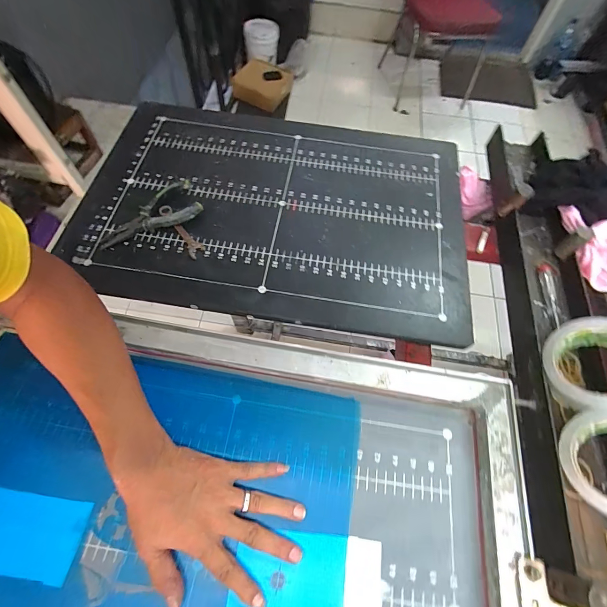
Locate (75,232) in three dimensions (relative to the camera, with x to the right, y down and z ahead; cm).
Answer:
(-33.6, -10.5, 49.0)

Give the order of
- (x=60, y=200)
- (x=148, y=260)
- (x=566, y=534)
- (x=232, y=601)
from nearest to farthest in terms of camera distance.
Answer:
1. (x=232, y=601)
2. (x=566, y=534)
3. (x=148, y=260)
4. (x=60, y=200)

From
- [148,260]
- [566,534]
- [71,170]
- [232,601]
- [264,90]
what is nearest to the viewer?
[232,601]

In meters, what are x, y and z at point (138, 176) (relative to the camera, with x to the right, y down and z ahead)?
(-0.276, -0.212, 0.556)

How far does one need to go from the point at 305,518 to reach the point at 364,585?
8.0 cm

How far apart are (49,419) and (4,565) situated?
0.133 m

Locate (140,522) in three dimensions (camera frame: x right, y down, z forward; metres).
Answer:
(-0.150, 0.201, 0.306)

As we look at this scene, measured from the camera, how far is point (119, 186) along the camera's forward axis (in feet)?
1.801

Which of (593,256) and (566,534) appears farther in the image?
(593,256)

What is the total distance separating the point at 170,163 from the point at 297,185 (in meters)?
0.228

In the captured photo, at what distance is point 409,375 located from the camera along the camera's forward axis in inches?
15.33

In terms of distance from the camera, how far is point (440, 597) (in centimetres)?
32.1

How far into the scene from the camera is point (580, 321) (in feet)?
1.277

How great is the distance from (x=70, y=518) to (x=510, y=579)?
430 millimetres

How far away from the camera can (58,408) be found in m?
0.379

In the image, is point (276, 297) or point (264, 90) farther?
point (264, 90)

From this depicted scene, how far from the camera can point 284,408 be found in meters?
0.393

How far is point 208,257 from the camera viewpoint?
1.600 feet

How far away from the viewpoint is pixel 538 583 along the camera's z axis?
30.5 centimetres

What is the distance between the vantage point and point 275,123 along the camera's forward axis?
2.062 ft

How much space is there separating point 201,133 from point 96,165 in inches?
67.95

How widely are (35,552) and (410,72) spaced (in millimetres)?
2959
